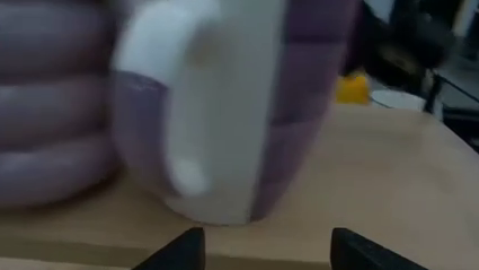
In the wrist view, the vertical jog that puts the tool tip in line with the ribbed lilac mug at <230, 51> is six centimetres up.
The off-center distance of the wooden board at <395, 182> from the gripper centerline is eight centimetres right.
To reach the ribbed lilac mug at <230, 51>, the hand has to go left.
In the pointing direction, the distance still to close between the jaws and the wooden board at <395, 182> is ten centimetres.
